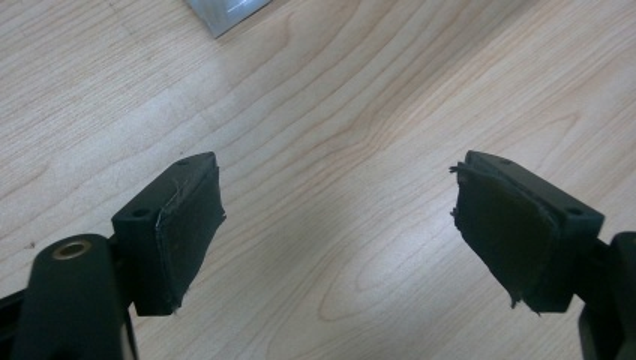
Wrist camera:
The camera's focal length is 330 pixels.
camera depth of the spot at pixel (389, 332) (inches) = 6
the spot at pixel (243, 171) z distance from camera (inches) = 6
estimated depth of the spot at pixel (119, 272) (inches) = 3
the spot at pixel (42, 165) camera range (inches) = 6
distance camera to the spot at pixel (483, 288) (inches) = 6
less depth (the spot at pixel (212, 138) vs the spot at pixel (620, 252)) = spot at pixel (620, 252)
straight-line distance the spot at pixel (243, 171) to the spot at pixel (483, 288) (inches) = 5
